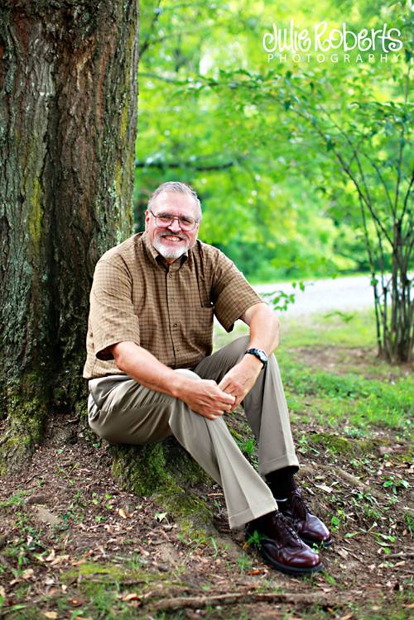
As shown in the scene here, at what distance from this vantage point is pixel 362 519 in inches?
126

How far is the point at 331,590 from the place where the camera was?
2.56 meters

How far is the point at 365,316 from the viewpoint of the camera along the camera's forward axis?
10008 millimetres

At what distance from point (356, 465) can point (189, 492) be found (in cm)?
123

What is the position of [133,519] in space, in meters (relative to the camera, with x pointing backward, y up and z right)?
(-2.86, -1.00, -0.35)

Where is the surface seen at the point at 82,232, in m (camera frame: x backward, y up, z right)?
(-3.46, 0.45, -0.72)

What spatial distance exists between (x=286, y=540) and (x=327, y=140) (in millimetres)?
4157

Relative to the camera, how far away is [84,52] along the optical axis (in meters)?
3.37

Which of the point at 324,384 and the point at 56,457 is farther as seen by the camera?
the point at 324,384

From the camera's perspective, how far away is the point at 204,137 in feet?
42.7

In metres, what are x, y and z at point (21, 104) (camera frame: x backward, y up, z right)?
(-3.35, 1.14, -1.03)

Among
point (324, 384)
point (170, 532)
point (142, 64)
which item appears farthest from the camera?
point (142, 64)

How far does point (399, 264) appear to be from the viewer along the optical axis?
6.39 meters

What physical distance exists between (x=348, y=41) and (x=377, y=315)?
9.30 feet

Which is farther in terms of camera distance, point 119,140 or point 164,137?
point 164,137

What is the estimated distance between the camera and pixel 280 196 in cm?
1396

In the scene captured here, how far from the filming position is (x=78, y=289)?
347 cm

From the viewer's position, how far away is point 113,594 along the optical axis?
91.7 inches

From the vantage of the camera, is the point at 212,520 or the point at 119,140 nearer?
the point at 212,520

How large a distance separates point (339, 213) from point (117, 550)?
523 cm

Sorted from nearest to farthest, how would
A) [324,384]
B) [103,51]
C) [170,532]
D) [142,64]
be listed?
[170,532] → [103,51] → [324,384] → [142,64]

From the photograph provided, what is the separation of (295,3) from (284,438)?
41.7ft

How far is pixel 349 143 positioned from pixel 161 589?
4648 millimetres
